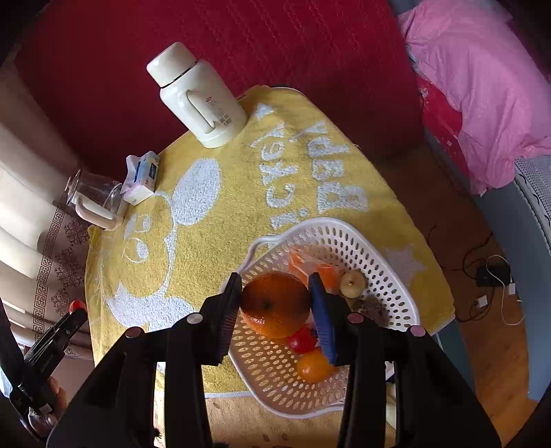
1. What depth does the camera see the point at <410, 214> at? (in mm)
864 mm.
2. What depth does the camera see the point at <119, 283> at? (in mm)
408 mm.
3. What depth does the camera see the point at <216, 315> at? (in mm)
83 mm.
